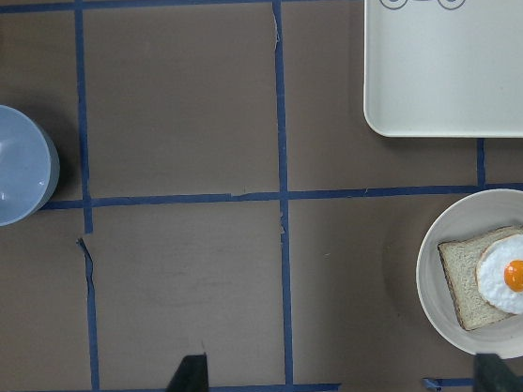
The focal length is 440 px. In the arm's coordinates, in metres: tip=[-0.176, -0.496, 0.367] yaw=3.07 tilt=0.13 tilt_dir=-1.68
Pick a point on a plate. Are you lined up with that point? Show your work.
Plate: pixel (507, 345)
Going straight down, the gripper lands at: (314, 261)
Error right in the image ≈ 0.226 m
Error up in the image ≈ -0.102 m
Image right, in the arm's axes = (cos(yaw), sin(yaw)) = (cos(3.07), sin(3.07)) = (-0.997, 0.072)
Image up, in the arm's axes = (-sin(yaw), cos(yaw)) = (-0.072, -0.997)
Move = error right * image right + error up * image up = 0.226 * (-0.997, 0.072) + (-0.102) * (-0.072, -0.997) = (-0.218, 0.118) m
Target = tip + move = (-0.176, -0.496) + (-0.218, 0.118) = (-0.394, -0.378) m
Distance to move = sqrt((-0.218)^2 + 0.118^2) = 0.248 m
Lined up (within 0.02 m)? 0.248 >= 0.02, so no
